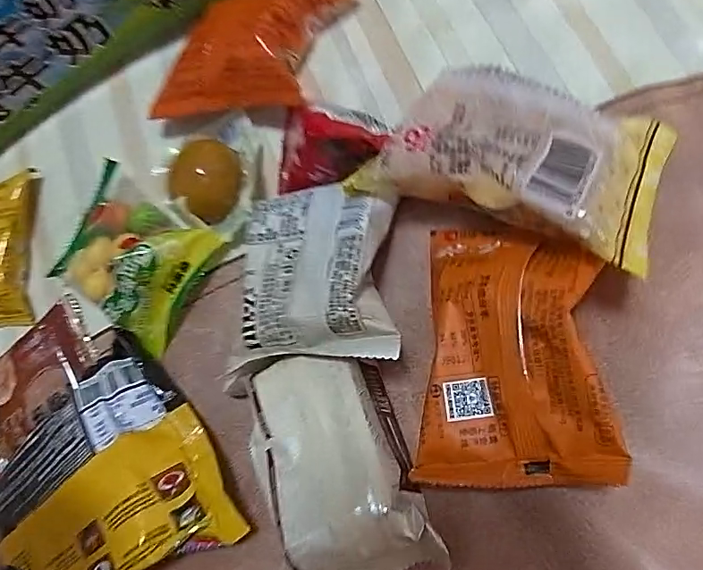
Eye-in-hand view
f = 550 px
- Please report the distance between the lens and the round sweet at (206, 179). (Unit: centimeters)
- About 23.4 centimeters.
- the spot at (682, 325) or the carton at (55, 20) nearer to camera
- The nearer one is the spot at (682, 325).
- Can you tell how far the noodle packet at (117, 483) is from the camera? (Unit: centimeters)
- 22.3 centimeters.
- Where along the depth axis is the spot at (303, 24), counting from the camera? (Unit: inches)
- Close to 9.6 inches.
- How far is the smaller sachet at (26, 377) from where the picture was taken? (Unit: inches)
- Roughly 9.8 inches from the viewpoint.
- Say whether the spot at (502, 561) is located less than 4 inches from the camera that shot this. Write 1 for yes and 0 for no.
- 0
